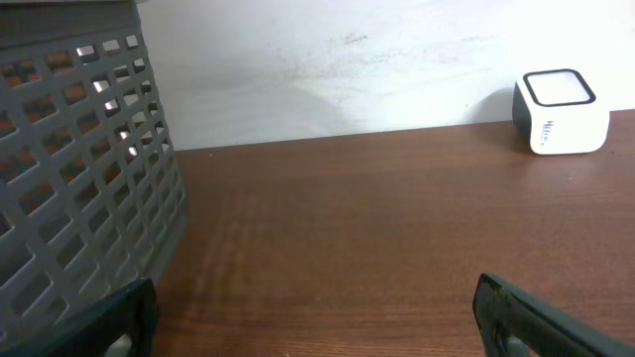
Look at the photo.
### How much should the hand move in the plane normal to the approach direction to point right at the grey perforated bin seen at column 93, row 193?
left 0.181 m, down 0.051 m

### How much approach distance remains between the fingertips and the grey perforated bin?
about 0.154 m

